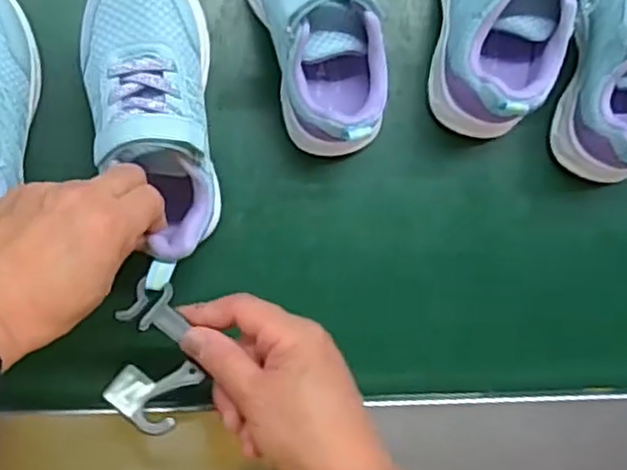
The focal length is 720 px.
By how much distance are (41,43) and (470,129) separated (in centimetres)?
27.4

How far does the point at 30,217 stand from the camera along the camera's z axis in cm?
32.5

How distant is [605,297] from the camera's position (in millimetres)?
503

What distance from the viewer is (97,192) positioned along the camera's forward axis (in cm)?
33.4

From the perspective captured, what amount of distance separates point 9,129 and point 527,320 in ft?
1.129

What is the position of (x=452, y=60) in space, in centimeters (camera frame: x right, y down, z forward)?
(8.1, -10.5, 45.3)

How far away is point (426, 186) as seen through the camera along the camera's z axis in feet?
1.575

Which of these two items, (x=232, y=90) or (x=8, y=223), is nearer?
(x=8, y=223)

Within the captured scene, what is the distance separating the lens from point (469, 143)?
487 mm

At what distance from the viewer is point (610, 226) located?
19.90 inches

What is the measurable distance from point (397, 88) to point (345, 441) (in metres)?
0.238

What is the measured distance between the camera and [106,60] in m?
0.374

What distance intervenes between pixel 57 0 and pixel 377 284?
0.268 meters

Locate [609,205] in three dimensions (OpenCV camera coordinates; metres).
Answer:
(0.190, -0.018, 0.505)

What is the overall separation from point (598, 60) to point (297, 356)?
26.1cm

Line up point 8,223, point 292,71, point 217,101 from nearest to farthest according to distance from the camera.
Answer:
point 8,223, point 292,71, point 217,101

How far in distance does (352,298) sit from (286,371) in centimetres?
12.3

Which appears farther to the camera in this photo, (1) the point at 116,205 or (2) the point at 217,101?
(2) the point at 217,101

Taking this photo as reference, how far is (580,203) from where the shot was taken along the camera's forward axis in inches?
19.76

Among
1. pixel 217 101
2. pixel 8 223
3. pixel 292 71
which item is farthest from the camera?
pixel 217 101

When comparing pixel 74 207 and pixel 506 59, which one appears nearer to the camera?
pixel 74 207

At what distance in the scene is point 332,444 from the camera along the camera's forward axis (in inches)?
13.26

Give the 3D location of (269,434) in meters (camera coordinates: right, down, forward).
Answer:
(-0.022, 0.097, 0.349)
